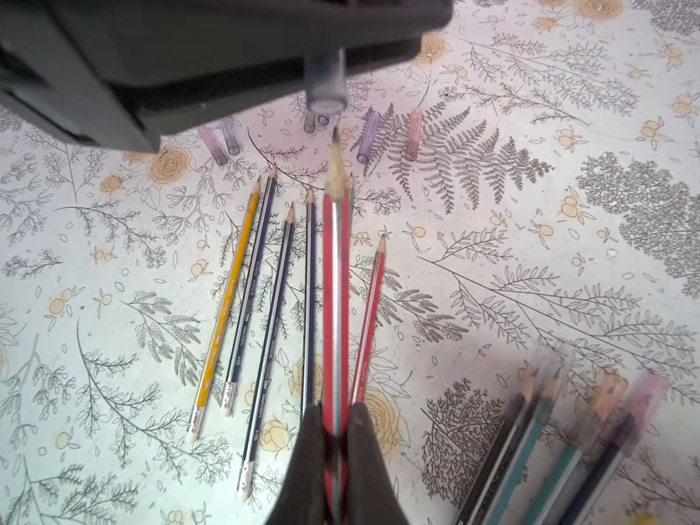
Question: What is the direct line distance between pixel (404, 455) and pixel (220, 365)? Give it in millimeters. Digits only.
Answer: 128

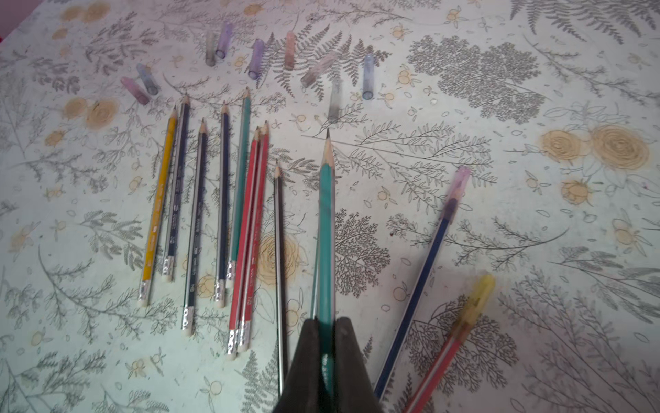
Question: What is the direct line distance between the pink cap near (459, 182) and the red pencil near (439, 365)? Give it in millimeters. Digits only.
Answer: 124

